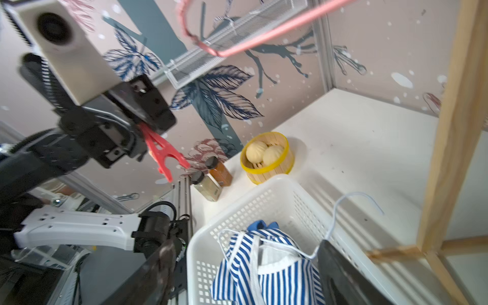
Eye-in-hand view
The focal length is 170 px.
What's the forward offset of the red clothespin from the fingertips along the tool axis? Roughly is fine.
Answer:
8cm
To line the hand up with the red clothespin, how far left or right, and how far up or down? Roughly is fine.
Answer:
left: 7cm / up: 2cm
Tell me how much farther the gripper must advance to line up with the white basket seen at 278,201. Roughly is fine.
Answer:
24cm
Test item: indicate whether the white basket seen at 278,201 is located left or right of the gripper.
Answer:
right
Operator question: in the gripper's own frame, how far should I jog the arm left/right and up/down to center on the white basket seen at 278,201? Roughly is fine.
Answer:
right: 8cm / down: 19cm
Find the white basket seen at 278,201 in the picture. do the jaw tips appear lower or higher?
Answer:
lower
